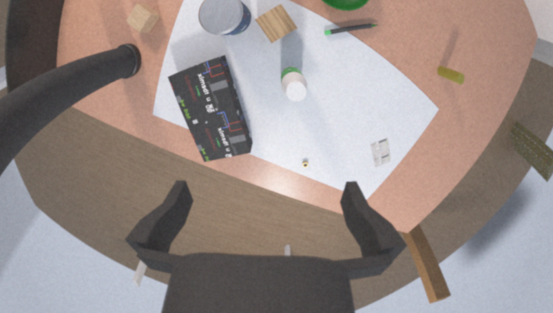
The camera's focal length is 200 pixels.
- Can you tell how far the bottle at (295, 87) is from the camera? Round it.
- 29 centimetres.
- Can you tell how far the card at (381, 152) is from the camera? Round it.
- 51 centimetres.
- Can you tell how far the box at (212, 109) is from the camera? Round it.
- 40 centimetres.
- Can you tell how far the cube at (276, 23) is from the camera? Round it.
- 31 centimetres.
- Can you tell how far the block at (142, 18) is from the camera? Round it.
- 29 centimetres.
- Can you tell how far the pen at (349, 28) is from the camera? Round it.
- 34 centimetres.
